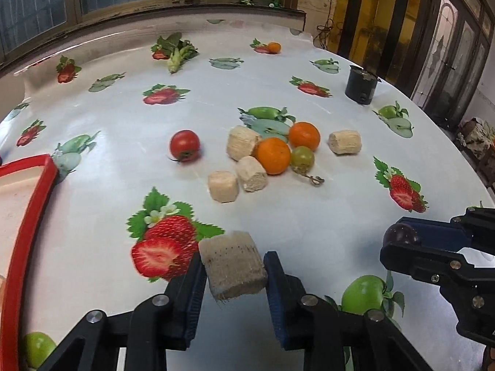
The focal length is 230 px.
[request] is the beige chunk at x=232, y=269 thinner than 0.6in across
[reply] No.
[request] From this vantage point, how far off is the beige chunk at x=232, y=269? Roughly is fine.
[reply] Approximately 0.10m.
